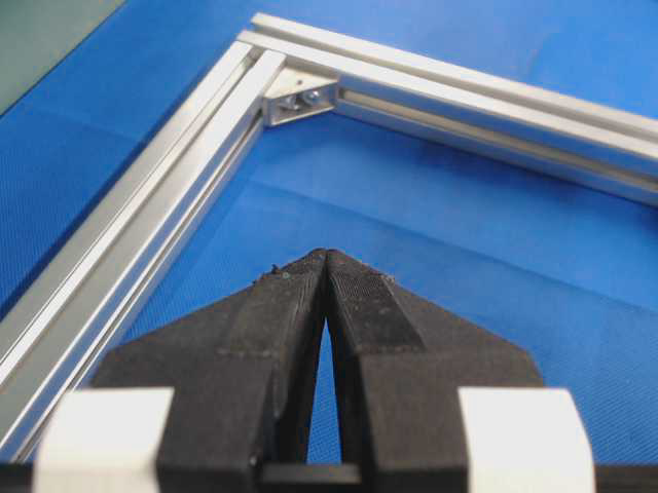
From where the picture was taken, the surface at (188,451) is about 61 millimeters away.
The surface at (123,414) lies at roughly 66 millimeters from the camera.
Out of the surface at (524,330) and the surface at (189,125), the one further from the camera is the surface at (189,125).
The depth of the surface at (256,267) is 278 millimeters.
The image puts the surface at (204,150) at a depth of 292 millimeters.
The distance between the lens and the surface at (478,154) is 328 millimeters.
